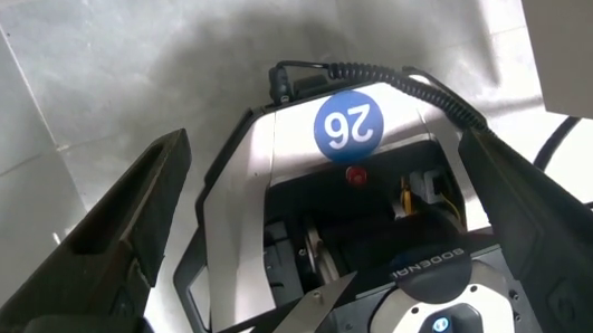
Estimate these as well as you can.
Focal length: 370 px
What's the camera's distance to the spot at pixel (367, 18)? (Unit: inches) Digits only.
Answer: 27.0
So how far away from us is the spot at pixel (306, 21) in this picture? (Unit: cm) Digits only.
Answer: 66.4
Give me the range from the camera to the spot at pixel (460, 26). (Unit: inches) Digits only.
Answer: 28.6
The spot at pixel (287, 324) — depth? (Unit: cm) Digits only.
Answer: 31.8
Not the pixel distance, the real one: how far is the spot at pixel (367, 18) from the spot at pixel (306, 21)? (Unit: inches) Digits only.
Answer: 4.8
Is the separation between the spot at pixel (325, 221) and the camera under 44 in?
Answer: Yes
